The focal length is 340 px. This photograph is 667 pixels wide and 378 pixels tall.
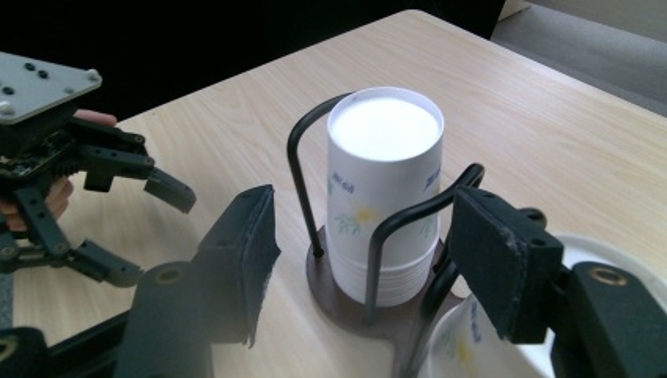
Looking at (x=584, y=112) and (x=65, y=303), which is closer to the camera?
(x=65, y=303)

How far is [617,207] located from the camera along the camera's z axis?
0.940 feet

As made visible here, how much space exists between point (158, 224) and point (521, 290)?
317 mm

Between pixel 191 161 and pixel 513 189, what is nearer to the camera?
pixel 513 189

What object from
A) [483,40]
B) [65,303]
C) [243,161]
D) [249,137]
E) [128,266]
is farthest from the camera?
[483,40]

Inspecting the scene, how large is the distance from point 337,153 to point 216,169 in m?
0.231

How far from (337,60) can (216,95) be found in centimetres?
17.1

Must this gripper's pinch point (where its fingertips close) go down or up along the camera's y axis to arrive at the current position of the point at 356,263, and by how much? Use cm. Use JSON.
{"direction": "down", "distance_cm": 3.8}

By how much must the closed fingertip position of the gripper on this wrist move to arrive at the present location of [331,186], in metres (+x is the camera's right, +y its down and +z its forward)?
(-0.010, -0.007, 0.068)

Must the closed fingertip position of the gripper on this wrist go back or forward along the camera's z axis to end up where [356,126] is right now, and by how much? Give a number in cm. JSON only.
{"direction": "forward", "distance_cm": 5.5}

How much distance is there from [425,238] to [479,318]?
7.9cm

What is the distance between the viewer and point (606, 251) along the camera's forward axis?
0.348ft

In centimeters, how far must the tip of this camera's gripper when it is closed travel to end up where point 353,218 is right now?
6.4

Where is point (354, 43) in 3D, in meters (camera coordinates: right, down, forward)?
(0.032, -0.214, 0.503)

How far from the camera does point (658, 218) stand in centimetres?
27.6

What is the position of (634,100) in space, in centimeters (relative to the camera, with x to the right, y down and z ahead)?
(116.3, -34.0, 130.8)

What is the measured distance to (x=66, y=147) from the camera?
0.756 feet

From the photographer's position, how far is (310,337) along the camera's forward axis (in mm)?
237

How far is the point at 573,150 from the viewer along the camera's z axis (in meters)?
0.331

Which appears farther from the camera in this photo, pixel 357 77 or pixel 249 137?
pixel 357 77

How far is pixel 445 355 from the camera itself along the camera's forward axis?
14.4 cm

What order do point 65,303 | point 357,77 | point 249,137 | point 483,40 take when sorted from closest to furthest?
point 65,303
point 249,137
point 357,77
point 483,40

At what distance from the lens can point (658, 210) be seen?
0.281 metres

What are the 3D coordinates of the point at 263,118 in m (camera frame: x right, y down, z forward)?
(-0.082, -0.082, 0.403)

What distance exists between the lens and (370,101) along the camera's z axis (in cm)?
17.7

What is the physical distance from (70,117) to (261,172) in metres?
0.163
